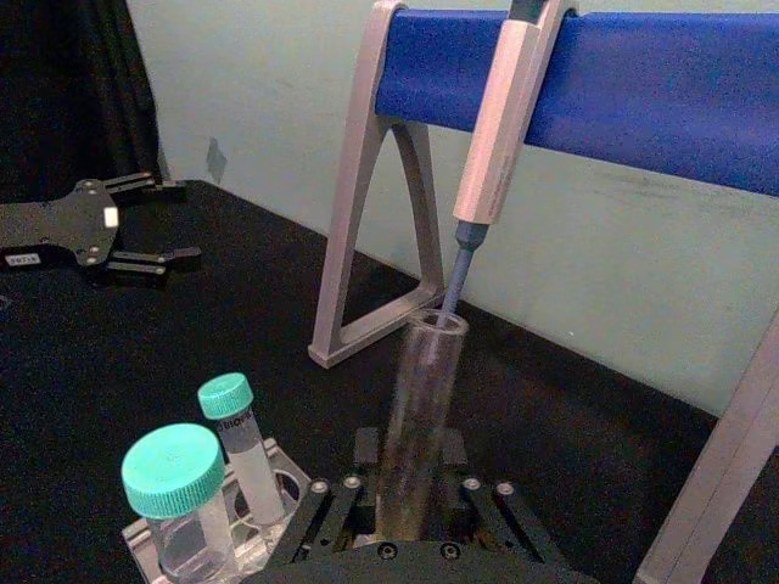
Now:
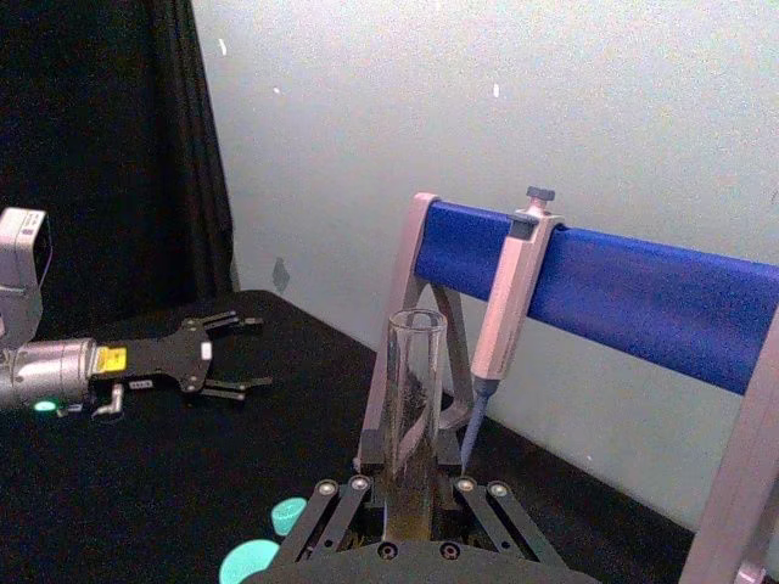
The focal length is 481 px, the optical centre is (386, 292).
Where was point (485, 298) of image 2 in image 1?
[467, 128]
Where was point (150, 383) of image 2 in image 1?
[36, 258]
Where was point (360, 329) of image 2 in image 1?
[311, 213]
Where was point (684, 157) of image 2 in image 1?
out of view
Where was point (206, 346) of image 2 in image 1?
[110, 212]
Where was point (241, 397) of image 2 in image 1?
[160, 270]
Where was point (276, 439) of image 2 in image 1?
[217, 331]
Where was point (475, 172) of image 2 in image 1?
out of view
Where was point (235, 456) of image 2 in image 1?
[167, 351]
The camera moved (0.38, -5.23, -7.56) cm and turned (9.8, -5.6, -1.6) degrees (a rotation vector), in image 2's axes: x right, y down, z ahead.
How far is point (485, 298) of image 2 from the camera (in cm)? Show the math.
Same point in image 1: (467, 128)
Lens distortion: small
Without the rotation = (467, 128) rotated by (-9.8, 5.6, 1.6) degrees = (515, 216)
Shift in y = 216 - 298 = -82 px
Pixels from centre = 216 - 292 = -76 px
Depth = (focal length * move down - pixels from centre * move ahead) / shift = (481 * (-5.23) - (-76) * (-7.56)) / (-82) = (-2515.63 - 574.56) / (-82) = -3090.19 / (-82) = 37.7 cm
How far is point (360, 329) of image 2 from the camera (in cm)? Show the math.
Same point in image 1: (311, 213)
Lens distortion: small
Without the rotation = (311, 213) rotated by (-9.8, 5.6, 1.6) degrees = (360, 295)
Shift in y = 295 - 329 = -34 px
Pixels from centre = 295 - 292 = 3 px
Depth = (focal length * move down - pixels from centre * move ahead) / shift = (481 * (-5.23) - 3 * (-7.56)) / (-34) = (-2515.63 - (-22.68)) / (-34) = -2492.95 / (-34) = 73.3 cm
